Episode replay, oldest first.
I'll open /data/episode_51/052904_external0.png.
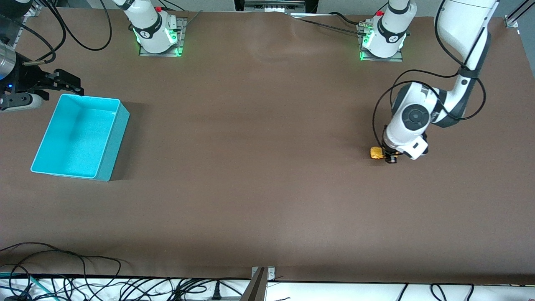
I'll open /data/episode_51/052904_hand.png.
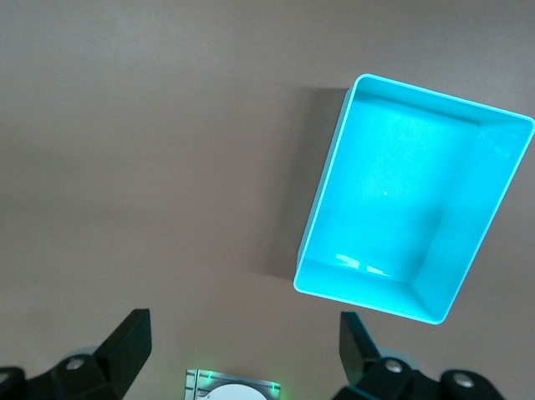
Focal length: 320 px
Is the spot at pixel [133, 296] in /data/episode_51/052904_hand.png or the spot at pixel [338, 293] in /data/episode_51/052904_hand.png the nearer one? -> the spot at pixel [338, 293] in /data/episode_51/052904_hand.png
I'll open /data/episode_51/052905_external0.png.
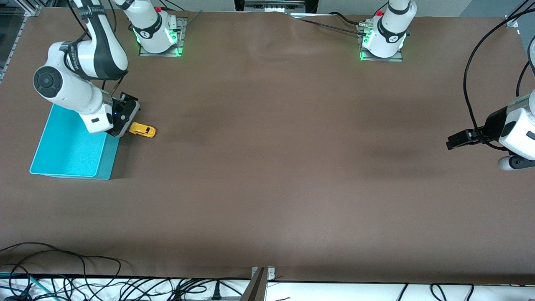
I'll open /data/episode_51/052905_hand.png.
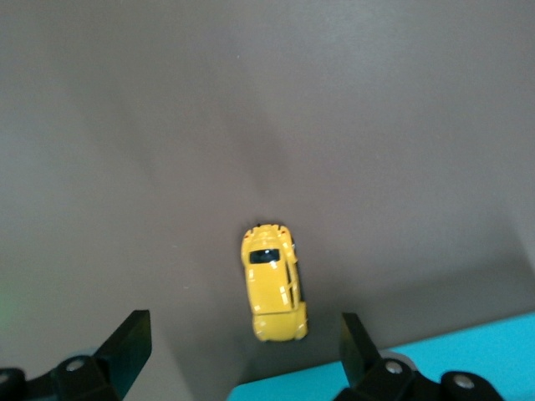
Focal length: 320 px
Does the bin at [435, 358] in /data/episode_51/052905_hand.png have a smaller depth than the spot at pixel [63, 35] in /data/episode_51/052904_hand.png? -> yes
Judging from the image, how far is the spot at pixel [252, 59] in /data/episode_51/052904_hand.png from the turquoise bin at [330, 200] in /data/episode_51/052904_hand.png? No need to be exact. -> 0.26 m
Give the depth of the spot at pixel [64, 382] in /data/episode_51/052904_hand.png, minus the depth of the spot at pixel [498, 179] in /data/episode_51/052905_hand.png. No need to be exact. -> -0.15 m
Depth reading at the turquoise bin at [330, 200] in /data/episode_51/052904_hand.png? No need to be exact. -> 0.55 m
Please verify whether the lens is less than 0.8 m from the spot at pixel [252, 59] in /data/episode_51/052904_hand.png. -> yes
